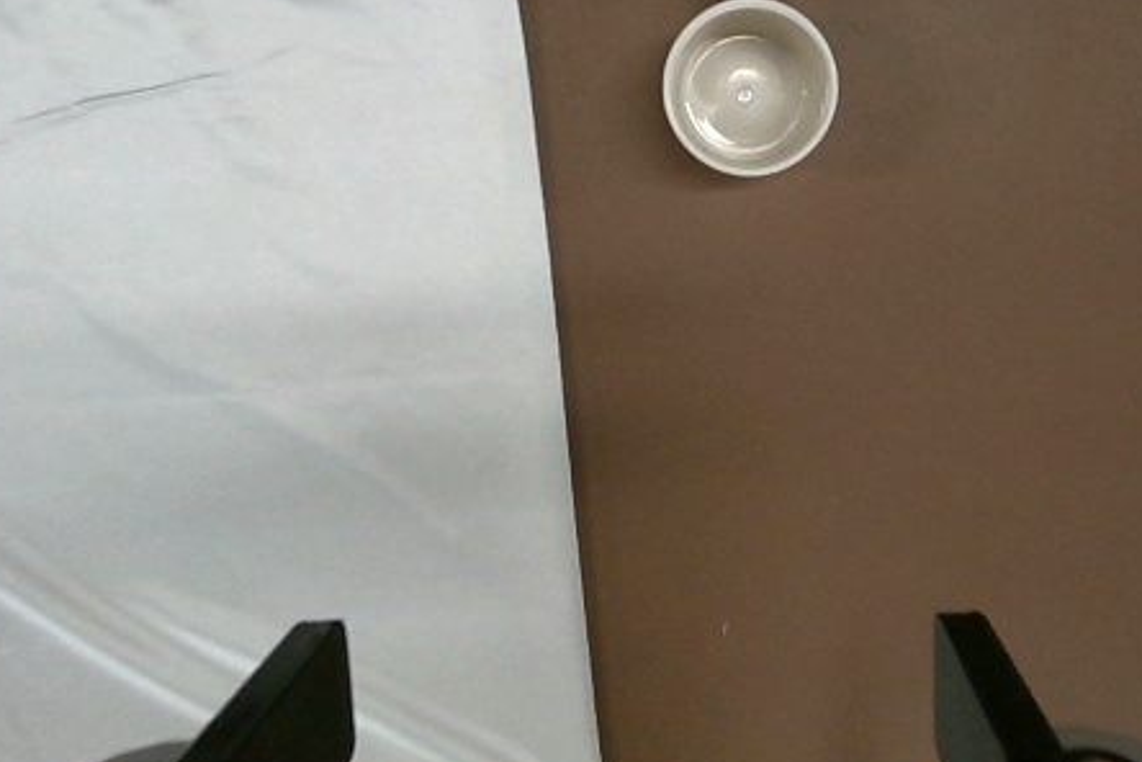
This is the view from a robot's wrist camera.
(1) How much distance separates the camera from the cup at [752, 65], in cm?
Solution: ~61.2cm
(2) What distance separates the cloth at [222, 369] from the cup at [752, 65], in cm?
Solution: ~39.2cm
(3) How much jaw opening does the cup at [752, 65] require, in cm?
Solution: ~10.1cm
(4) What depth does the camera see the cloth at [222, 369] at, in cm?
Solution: ~64.1cm
